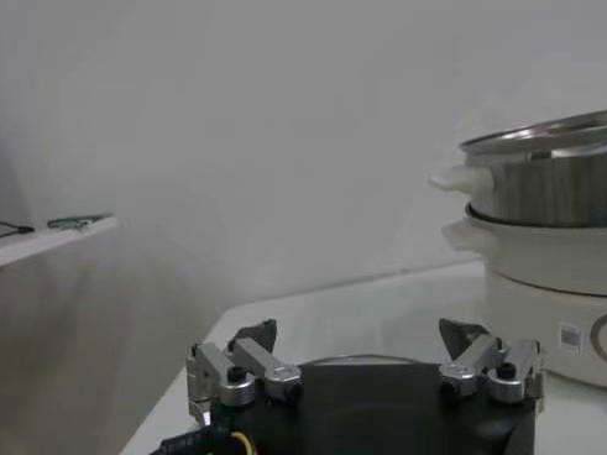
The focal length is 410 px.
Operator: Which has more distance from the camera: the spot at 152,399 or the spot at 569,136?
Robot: The spot at 152,399.
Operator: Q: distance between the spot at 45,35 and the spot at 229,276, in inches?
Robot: 20.4 in.
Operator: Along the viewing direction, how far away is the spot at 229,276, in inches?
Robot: 30.5 in.
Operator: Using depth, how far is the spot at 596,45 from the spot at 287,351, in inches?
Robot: 26.3 in.
